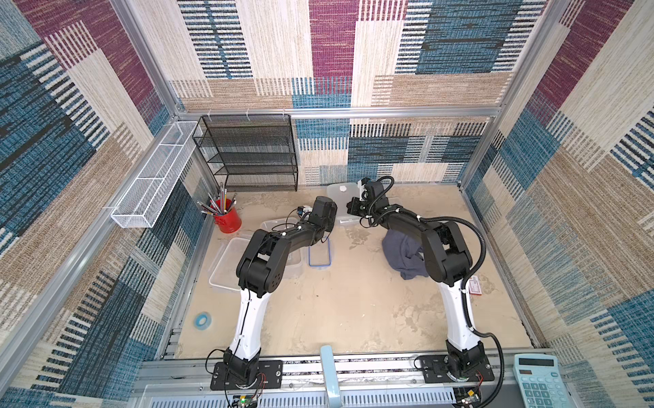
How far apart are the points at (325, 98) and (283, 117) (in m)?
0.17
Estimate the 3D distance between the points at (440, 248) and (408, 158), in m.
0.66
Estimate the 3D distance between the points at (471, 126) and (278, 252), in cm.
92.1
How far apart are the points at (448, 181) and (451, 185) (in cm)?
2.8
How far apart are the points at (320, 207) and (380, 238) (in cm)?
34.1
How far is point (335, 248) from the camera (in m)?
1.03
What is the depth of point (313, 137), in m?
1.07
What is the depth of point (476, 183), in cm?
117.1
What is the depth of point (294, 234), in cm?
68.2
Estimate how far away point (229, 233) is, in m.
1.08
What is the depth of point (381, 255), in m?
1.00
